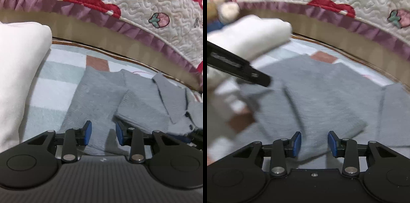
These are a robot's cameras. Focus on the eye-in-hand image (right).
<question>Estimate how far pixel (254, 188) lies from pixel (319, 10) in the physical scene. Use a full sentence.</question>
<answer>The estimated distance from pixel (254, 188) to pixel (319, 10) is 18.1 inches.</answer>
<question>Quick one: depth of pixel (263, 139)? Use a full sentence.</question>
<answer>Pixel (263, 139) has a depth from the camera of 6.6 inches.</answer>
<question>How far away from the viewer does pixel (316, 12) sit? Use a full sentence.</question>
<answer>The distance from the camera to pixel (316, 12) comes out to 13.7 inches.</answer>
